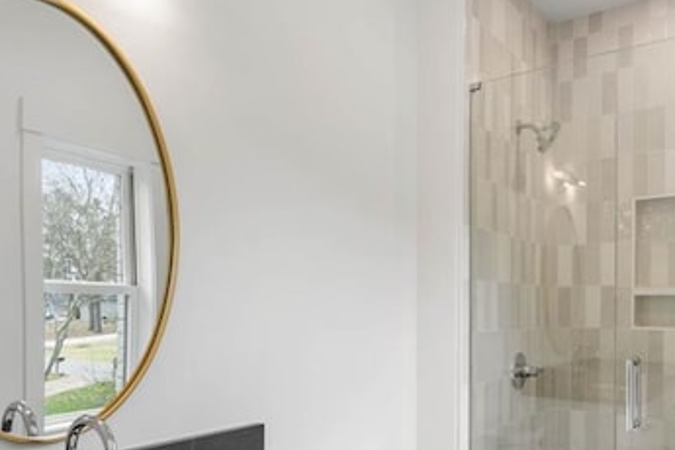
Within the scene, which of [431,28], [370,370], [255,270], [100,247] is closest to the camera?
[100,247]

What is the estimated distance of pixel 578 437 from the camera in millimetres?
2351

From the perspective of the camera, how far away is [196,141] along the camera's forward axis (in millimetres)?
1537

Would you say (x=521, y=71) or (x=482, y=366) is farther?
(x=521, y=71)

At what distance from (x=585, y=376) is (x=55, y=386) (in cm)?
190

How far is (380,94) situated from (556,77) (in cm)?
85

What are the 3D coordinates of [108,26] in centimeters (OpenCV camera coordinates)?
(-48, -41, 135)

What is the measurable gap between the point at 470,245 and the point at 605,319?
56cm

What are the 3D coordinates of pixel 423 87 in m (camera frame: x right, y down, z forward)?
(0.32, -0.51, 2.46)

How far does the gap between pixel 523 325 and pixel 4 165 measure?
194 centimetres

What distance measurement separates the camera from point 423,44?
8.17 feet

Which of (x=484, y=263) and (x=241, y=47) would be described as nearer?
(x=241, y=47)

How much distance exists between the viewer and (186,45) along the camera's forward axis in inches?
60.5

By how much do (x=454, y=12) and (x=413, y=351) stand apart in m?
1.26

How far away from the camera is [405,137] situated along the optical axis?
2.41m

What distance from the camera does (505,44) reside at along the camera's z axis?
283 cm

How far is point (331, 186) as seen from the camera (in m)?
1.99

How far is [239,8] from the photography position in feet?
5.58

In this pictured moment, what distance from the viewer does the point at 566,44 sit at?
10.8 ft

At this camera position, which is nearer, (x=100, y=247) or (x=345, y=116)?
(x=100, y=247)

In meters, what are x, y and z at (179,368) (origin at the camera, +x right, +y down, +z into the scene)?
(-0.37, 0.34, 1.42)

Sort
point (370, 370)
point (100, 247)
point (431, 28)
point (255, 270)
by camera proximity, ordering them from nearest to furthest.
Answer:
point (100, 247) → point (255, 270) → point (370, 370) → point (431, 28)

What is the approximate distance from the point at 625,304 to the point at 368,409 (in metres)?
1.01
